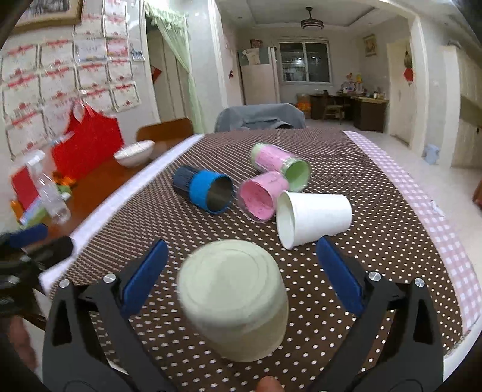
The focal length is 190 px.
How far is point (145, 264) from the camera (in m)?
0.079
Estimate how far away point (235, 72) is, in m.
2.926
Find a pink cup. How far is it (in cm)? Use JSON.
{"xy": [258, 194], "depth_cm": 27.0}
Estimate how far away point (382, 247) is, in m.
0.188
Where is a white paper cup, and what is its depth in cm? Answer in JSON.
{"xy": [305, 216], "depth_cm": 19.1}
